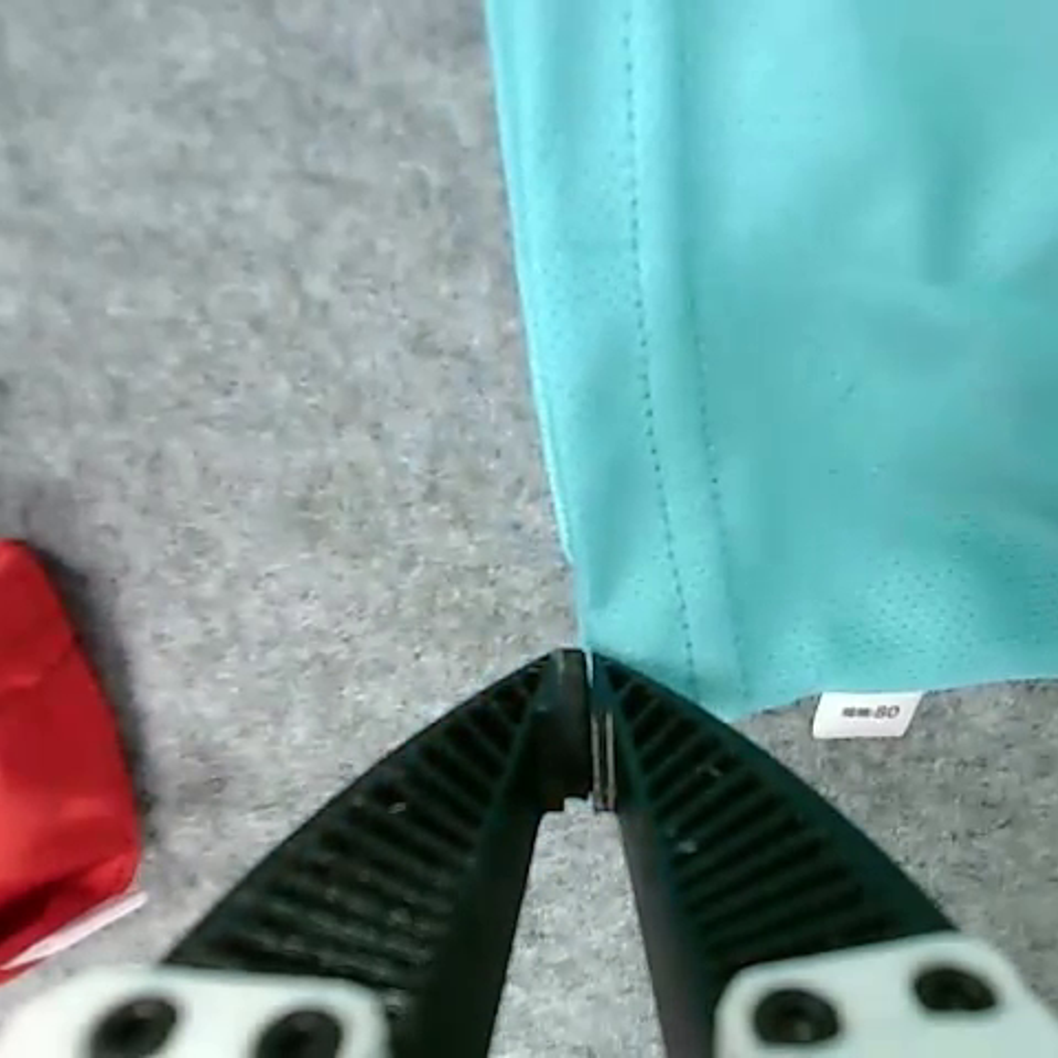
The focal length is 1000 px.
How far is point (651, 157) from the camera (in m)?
0.117
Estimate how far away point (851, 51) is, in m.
0.112
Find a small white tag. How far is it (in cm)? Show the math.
Position in the image: (845, 715)
Edges: (814, 715), (913, 715)
Span in the image = 913 - 814 = 99 px
Physical span ≈ 1.6 cm
Distance from the camera = focal length × physical span / span in the image = 1000 × 1.6 / 99 = 16.2 cm
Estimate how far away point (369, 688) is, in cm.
15.5
